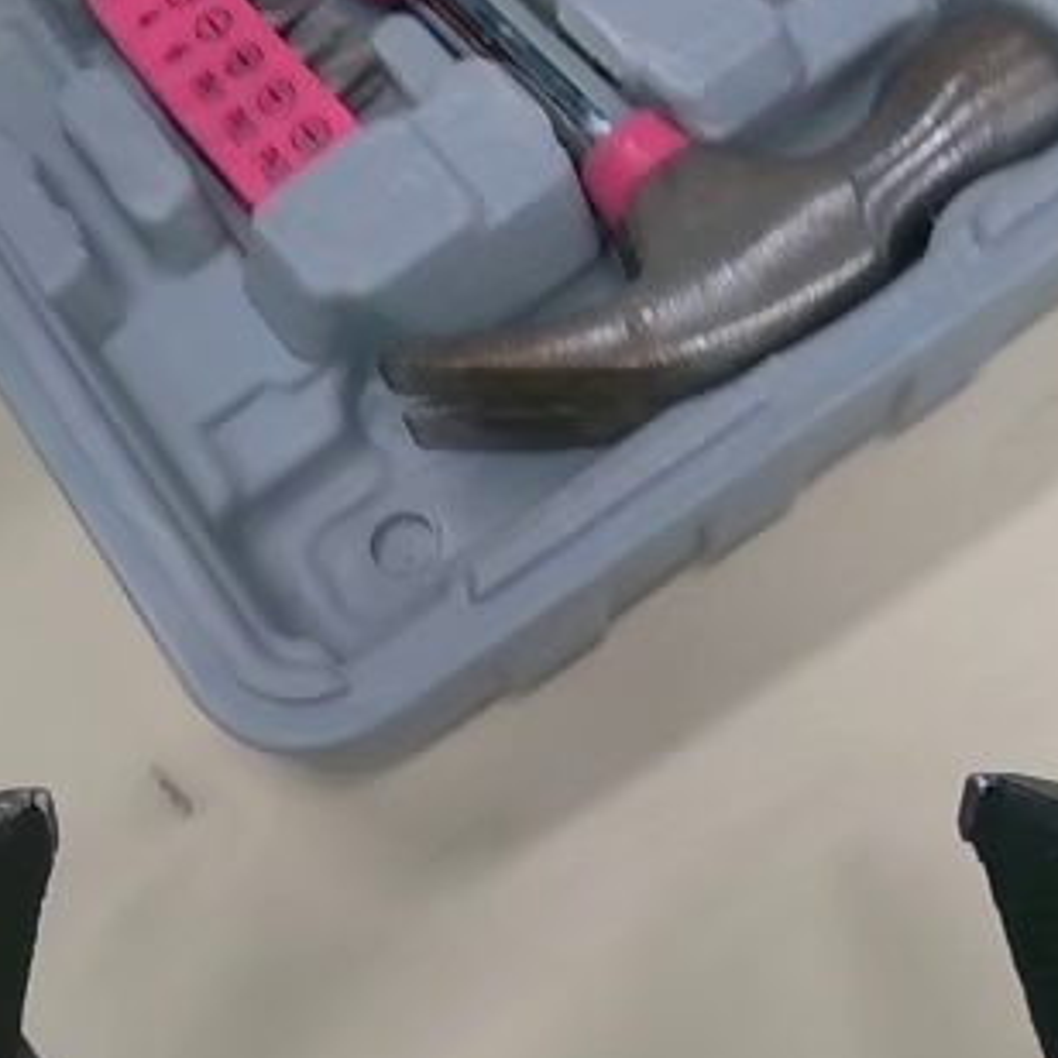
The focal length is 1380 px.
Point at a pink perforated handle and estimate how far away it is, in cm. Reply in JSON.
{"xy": [242, 94], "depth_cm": 16.5}
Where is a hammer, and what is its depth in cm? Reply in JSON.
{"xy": [753, 252], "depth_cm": 14.3}
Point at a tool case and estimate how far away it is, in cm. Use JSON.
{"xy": [348, 585], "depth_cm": 15.3}
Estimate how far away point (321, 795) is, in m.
0.150
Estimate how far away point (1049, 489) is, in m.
0.141
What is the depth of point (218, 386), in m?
0.160
